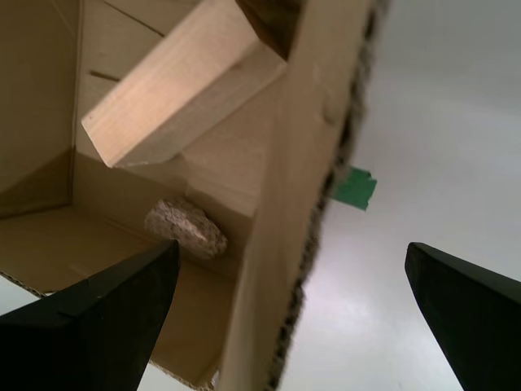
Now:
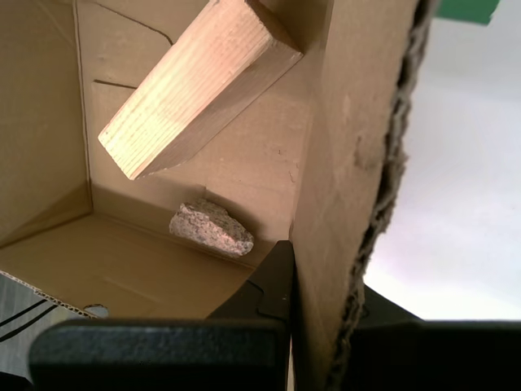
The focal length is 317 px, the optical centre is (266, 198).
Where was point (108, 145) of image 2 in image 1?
[90, 130]
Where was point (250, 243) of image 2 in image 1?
[223, 246]
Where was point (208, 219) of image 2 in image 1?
[185, 217]
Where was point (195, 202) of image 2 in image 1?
[174, 200]
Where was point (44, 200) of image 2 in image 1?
[21, 184]
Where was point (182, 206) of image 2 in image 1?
[160, 202]
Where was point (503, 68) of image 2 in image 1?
[476, 96]
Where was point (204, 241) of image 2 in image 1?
[178, 239]
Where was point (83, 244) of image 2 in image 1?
[54, 232]
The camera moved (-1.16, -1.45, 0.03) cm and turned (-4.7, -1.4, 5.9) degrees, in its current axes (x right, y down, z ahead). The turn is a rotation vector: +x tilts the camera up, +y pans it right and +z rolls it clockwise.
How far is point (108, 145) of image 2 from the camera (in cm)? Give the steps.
Match in image 1: (90, 130)
Lens distortion: small
Corrected for the turn = (90, 130) rotated by (4.7, 1.4, -5.9) degrees = (89, 122)
Disparity in y = 122 - 145 = -23 px
Pixels from centre = 122 - 198 = -76 px
Depth = (focal length * move down - pixels from centre * move ahead) / disparity = (317 * (-1.45) - (-76) * 0.03) / (-23) = (-459.65 - (-2.28)) / (-23) = -457.37 / (-23) = 19.9 cm
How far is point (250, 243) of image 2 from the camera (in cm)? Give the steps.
Match in image 1: (223, 246)
Lens distortion: small
Corrected for the turn = (223, 246) rotated by (4.7, 1.4, -5.9) degrees = (235, 223)
Disparity in y = 223 - 243 = -20 px
Pixels from centre = 223 - 198 = 25 px
Depth = (focal length * move down - pixels from centre * move ahead) / disparity = (317 * (-1.45) - 25 * 0.03) / (-20) = (-459.65 - 0.75) / (-20) = -460.4 / (-20) = 23.0 cm
